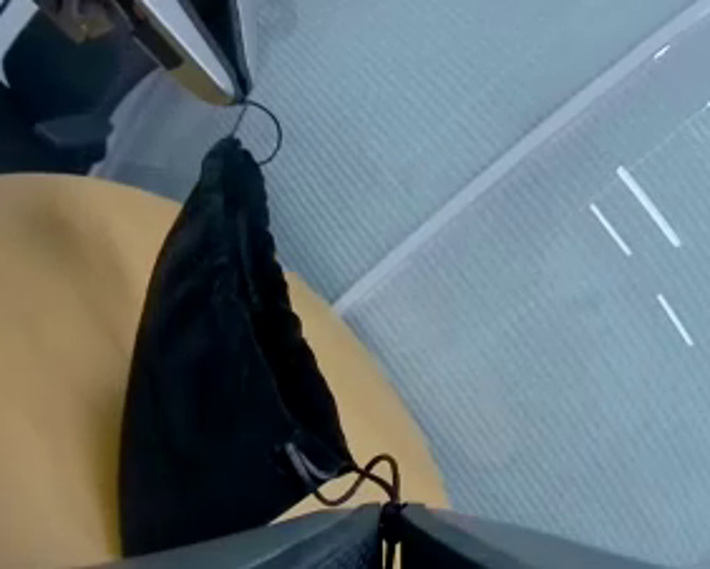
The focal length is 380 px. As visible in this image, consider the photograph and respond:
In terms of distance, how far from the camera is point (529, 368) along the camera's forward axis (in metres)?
0.741

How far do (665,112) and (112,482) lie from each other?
3.469 feet

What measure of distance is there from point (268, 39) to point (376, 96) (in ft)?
1.413

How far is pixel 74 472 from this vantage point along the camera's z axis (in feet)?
0.948

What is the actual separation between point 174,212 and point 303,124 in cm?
46.1

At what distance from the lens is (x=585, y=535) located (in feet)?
2.212

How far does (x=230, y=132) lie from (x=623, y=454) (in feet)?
4.342

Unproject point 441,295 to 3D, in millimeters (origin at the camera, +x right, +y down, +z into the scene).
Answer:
(192, 24, 826)

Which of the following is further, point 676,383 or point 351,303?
point 351,303

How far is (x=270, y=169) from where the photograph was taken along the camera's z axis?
102.5cm

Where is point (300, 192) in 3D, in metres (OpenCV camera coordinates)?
(-0.142, -0.239, 0.985)

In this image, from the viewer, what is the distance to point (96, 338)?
40.2cm

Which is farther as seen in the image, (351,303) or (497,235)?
(351,303)

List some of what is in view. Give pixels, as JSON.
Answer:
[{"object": "bag", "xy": [210, 373]}]

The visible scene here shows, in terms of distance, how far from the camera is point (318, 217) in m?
0.964

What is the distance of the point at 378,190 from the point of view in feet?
2.915

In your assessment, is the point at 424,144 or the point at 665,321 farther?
the point at 424,144

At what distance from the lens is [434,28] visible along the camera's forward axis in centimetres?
81.0
